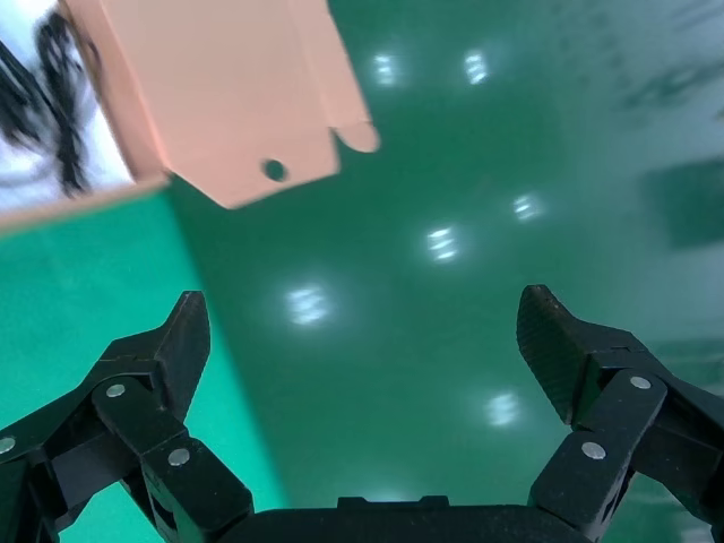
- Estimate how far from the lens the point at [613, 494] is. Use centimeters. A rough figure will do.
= 8
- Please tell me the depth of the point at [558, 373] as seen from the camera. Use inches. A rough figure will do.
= 5
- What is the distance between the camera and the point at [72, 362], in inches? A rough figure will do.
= 14
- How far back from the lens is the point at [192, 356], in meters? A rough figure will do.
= 0.13
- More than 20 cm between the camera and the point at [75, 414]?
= no
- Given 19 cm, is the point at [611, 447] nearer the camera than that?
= yes
